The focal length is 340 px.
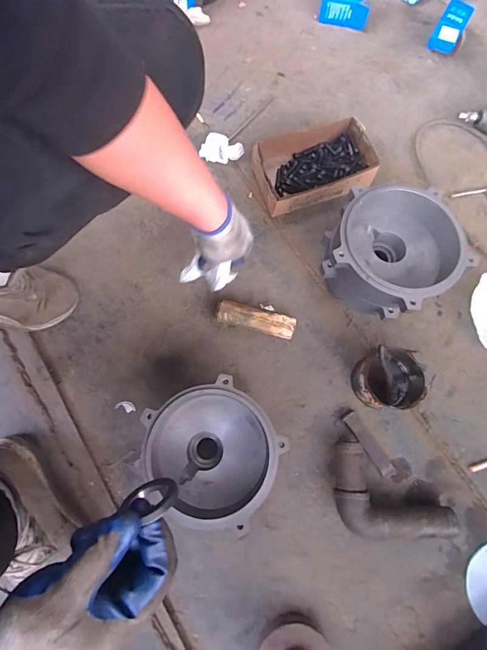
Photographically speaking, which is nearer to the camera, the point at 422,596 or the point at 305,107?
the point at 422,596

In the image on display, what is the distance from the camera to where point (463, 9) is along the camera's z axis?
2.731 ft

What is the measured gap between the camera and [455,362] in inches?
26.03

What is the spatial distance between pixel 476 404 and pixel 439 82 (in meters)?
0.779

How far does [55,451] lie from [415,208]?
0.731 metres

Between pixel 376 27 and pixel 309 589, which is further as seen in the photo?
pixel 376 27

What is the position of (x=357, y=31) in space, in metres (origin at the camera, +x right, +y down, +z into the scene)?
(0.293, -0.749, 0.881)

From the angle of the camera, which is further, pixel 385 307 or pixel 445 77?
pixel 445 77

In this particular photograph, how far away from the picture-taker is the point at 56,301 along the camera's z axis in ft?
2.071

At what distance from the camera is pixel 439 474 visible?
0.602 meters

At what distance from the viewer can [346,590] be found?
55.6 cm

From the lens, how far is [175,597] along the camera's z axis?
0.550m

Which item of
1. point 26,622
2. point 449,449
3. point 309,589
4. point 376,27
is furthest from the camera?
point 376,27

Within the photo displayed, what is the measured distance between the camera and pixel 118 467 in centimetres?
59.8

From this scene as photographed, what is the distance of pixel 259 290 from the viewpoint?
0.684 meters

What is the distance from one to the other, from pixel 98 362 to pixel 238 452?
0.310m

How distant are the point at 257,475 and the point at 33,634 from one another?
1.148 feet

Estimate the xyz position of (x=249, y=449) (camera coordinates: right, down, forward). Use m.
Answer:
(0.009, 0.196, 0.545)

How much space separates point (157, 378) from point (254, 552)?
336 mm

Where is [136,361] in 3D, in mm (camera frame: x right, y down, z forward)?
(-201, 68, 647)

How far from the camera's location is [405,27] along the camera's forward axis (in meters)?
0.899

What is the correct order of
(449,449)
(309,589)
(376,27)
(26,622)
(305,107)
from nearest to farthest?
(26,622) → (309,589) → (449,449) → (305,107) → (376,27)

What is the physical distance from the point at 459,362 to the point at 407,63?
764mm
